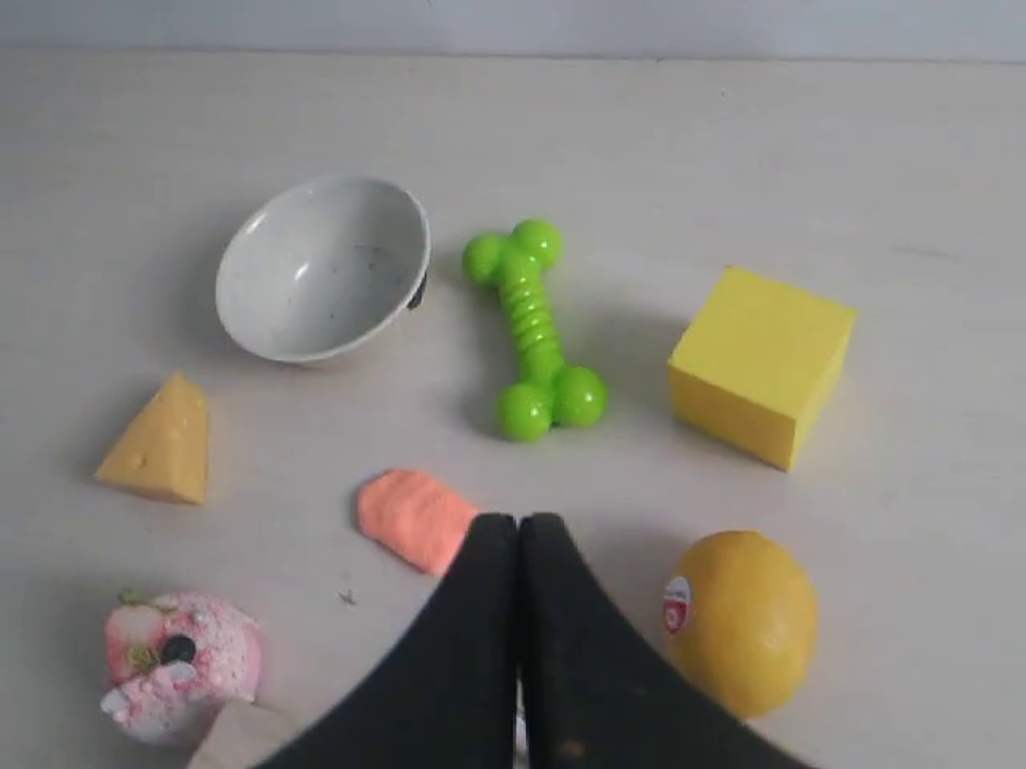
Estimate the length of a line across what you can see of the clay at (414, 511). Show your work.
Real size ≈ 4.2 cm
Opposite edges: (389, 550), (436, 479)
Size in pixels = √((436 − 389)² + (550 − 479)²) = 85 px
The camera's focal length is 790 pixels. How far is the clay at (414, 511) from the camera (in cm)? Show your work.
Distance from the camera = focal length × real size / size in pixels = 790 × 4.2 / 85 = 39.0 cm
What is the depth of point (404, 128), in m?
0.56
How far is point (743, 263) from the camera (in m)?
0.44
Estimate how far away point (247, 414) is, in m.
0.46
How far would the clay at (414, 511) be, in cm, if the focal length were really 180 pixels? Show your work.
Distance from the camera = focal length × real size / size in pixels = 180 × 4.2 / 85 = 8.9 cm
